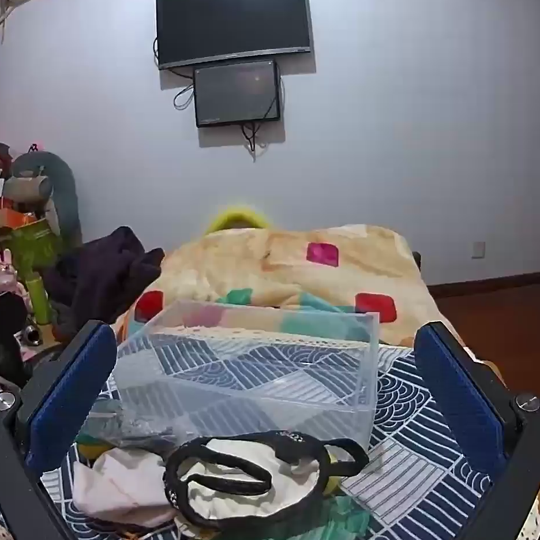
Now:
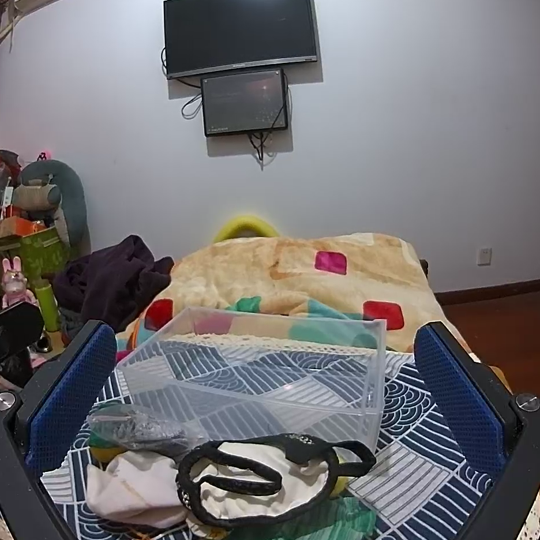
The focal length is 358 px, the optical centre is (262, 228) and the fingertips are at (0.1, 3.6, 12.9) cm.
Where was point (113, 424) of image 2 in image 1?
[100, 421]
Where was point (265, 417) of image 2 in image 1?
[255, 414]
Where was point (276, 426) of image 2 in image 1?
[267, 422]
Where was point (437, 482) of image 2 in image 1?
[431, 480]
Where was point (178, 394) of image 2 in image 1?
[167, 390]
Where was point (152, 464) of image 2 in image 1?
[140, 461]
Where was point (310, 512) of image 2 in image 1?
[301, 511]
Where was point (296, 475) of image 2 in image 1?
[286, 474]
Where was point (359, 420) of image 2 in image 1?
[352, 416]
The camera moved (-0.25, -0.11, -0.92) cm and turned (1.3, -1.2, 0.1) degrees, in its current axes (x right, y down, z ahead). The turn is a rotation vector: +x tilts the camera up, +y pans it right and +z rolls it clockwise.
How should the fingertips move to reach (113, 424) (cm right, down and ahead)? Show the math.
In image 1: (100, 421)
Lens distortion: too large to triangulate
Estimated depth ≈ 24.5 cm
Right of the camera ≈ -12.4 cm
Down from the camera ≈ 16.3 cm
From the fingertips = (right, down, depth) - fingertips = (-12.4, 16.3, 24.5) - (0.1, 3.6, 12.9) = (-12.5, 12.7, 11.6) cm
Between the fingers? no
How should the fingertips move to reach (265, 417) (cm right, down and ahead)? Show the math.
In image 1: (255, 414)
Lens distortion: too large to triangulate
Estimated depth ≈ 27.0 cm
Right of the camera ≈ 0.2 cm
Down from the camera ≈ 15.9 cm
From the fingertips = (right, down, depth) - fingertips = (0.2, 15.9, 27.0) - (0.1, 3.6, 12.9) = (0.1, 12.3, 14.1) cm
Between the fingers? no
